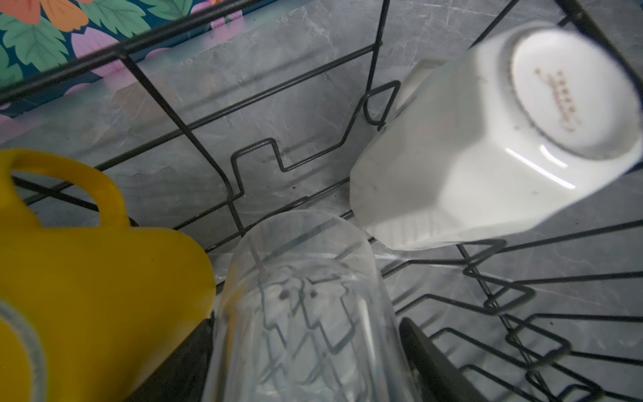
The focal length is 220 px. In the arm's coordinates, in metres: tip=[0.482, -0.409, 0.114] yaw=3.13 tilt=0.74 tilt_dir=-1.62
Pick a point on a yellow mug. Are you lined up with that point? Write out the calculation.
Yellow mug: pixel (108, 292)
Spot straight below the gripper: (302, 302)
Error right in the picture ≈ -0.067 m
Error up in the picture ≈ 0.018 m
Picture right, in the arm's axes = (cos(yaw), sin(yaw)) = (cos(3.13), sin(3.13)) = (-1.000, 0.012)
Picture up, in the arm's axes = (-sin(yaw), cos(yaw)) = (-0.012, -1.000)
Move = error right · picture right + error up · picture up = -0.067 · (-1.000, 0.012) + 0.018 · (-0.012, -1.000) = (0.067, -0.019) m
Target = tip + move = (0.482, -0.409) + (0.067, -0.019) = (0.549, -0.428) m
Length of the move = √(0.067² + (-0.019)²) = 0.070 m
Lined up (within 0.02 m)? 0.070 ≥ 0.02, so no
